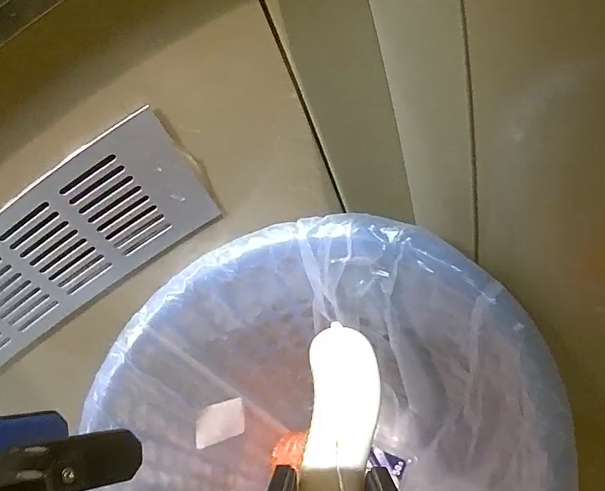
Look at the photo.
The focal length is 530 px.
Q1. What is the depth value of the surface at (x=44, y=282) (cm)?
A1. 25.5

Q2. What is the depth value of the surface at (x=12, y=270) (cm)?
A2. 24.0

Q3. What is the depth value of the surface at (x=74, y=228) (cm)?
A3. 24.3

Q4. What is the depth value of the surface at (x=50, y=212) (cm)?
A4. 23.1

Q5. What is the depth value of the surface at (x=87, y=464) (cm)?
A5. 15.2

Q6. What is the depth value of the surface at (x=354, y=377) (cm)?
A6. 16.9

